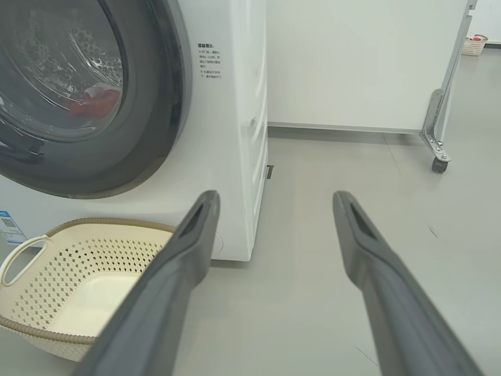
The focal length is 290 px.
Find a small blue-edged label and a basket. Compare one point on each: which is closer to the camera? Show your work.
Small blue-edged label: at (6, 225), depth ≈ 62.8 cm
Basket: at (55, 304), depth ≈ 54.6 cm
Compare the depths: 54.6 < 62.8
Answer: basket
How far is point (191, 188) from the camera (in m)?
0.522
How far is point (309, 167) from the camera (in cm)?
101.5
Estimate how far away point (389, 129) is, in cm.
106.2
